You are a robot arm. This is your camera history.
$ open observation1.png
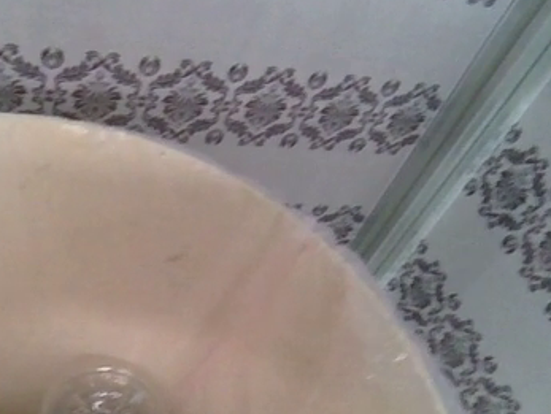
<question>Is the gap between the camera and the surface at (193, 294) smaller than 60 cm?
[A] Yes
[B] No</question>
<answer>[A]</answer>
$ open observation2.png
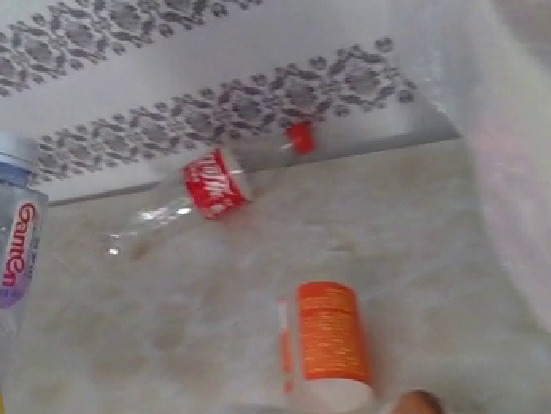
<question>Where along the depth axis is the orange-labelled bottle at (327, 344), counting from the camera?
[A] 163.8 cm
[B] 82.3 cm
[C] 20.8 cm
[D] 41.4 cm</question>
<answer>[D]</answer>
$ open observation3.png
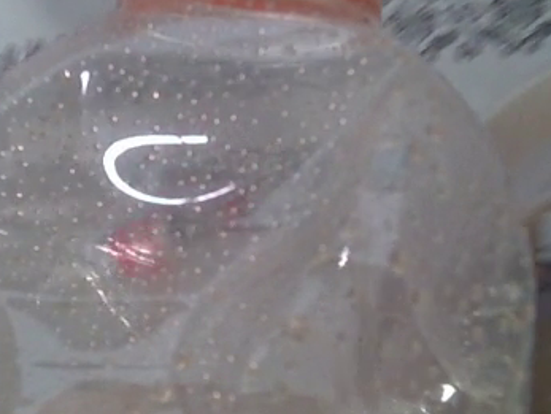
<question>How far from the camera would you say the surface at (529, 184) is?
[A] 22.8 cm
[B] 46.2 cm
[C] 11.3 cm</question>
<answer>[A]</answer>
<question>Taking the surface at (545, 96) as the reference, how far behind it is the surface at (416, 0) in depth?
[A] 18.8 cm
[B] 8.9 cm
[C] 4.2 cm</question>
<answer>[A]</answer>
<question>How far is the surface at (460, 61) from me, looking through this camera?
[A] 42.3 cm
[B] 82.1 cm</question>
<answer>[A]</answer>
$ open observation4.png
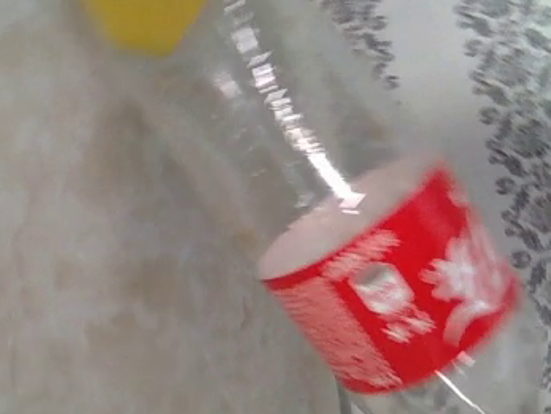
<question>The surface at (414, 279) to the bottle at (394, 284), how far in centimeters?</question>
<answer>0.5 cm.</answer>
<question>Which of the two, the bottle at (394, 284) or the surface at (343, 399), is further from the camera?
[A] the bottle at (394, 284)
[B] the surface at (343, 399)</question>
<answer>[B]</answer>
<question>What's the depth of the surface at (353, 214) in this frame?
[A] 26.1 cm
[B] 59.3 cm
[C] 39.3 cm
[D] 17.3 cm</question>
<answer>[D]</answer>
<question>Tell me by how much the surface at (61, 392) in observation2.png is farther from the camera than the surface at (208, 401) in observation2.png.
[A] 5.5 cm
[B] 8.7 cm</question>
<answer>[B]</answer>
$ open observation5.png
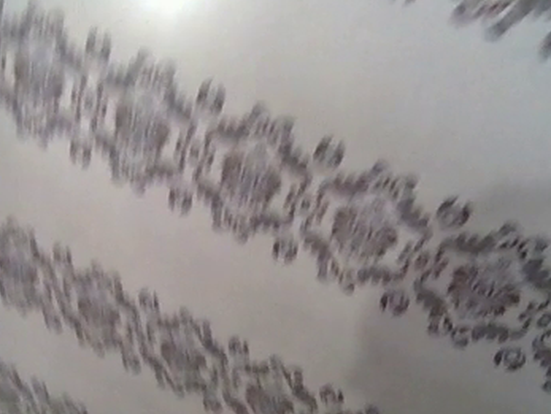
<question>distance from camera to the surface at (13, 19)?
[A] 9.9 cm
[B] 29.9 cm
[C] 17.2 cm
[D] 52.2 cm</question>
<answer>[B]</answer>
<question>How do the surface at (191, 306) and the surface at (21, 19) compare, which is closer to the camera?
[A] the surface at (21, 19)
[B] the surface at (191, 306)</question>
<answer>[A]</answer>
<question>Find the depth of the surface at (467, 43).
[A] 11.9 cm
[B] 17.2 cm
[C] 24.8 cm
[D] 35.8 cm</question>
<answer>[C]</answer>
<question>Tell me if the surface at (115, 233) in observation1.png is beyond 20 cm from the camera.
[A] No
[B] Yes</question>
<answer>[B]</answer>
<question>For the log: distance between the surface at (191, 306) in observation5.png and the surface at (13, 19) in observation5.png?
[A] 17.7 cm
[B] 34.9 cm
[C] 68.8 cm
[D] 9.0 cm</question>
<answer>[A]</answer>
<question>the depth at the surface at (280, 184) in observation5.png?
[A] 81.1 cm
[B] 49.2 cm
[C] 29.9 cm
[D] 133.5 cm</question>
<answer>[C]</answer>
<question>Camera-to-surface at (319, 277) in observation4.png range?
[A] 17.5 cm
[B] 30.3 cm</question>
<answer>[A]</answer>
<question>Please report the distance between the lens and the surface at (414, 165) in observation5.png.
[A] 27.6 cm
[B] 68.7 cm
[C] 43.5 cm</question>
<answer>[A]</answer>
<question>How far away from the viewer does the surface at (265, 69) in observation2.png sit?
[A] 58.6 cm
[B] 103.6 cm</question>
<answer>[A]</answer>
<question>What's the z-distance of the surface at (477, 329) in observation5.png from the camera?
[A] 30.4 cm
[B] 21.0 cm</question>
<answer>[A]</answer>
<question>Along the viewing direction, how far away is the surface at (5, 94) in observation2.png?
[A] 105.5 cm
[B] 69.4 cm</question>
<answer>[B]</answer>
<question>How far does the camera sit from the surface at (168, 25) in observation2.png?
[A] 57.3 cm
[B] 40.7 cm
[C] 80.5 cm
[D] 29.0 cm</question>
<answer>[A]</answer>
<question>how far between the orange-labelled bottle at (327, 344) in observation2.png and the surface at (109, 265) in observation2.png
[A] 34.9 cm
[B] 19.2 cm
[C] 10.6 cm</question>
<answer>[A]</answer>
